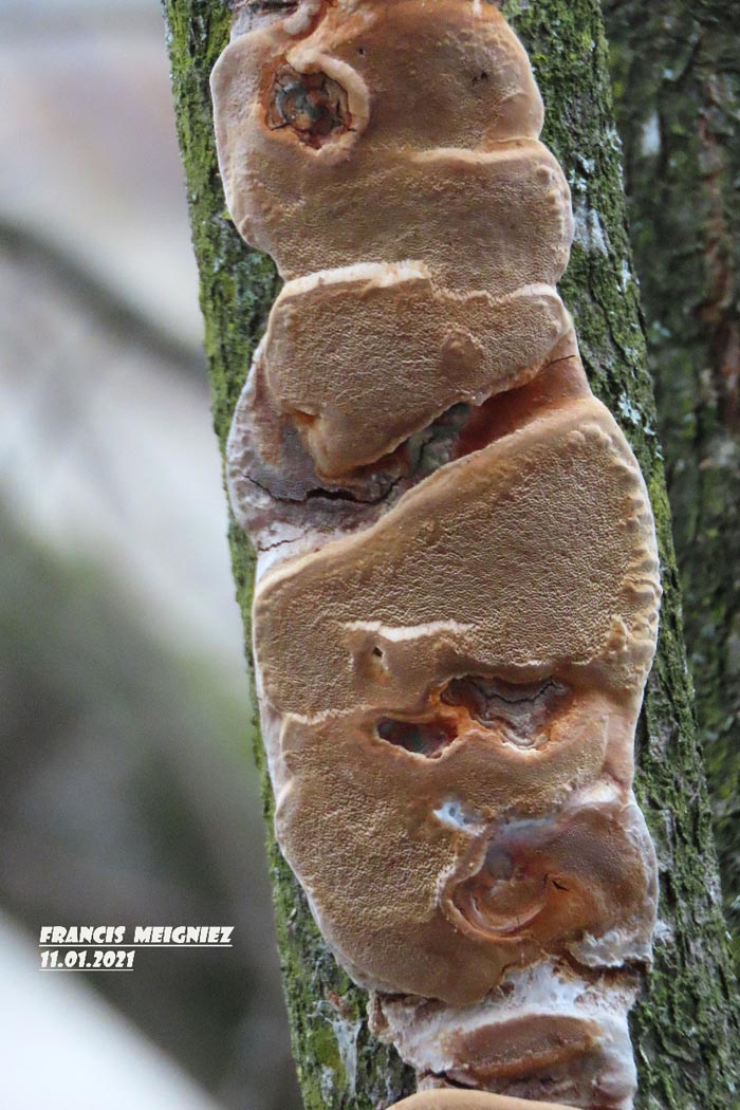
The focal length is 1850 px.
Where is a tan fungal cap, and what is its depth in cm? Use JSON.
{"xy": [477, 578], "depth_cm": 26.2}
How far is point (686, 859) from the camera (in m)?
0.309
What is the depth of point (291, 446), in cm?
28.0
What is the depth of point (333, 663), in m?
0.267
